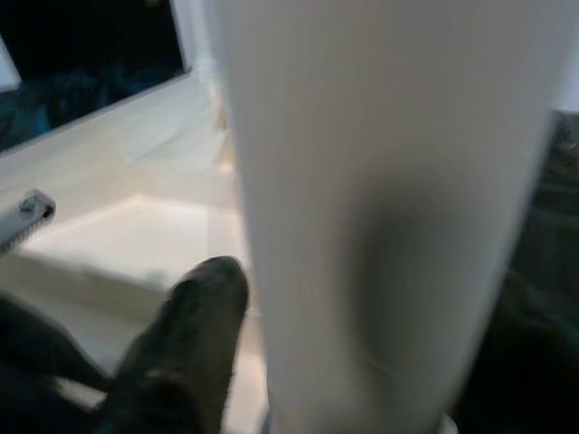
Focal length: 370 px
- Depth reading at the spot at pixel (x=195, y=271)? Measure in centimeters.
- 8.0 centimetres
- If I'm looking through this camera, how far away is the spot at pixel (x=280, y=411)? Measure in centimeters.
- 7.3 centimetres
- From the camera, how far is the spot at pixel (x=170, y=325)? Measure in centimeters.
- 6.4 centimetres
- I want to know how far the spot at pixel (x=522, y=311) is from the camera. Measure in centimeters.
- 6.0 centimetres
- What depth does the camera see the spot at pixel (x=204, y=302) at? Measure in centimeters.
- 7.0 centimetres
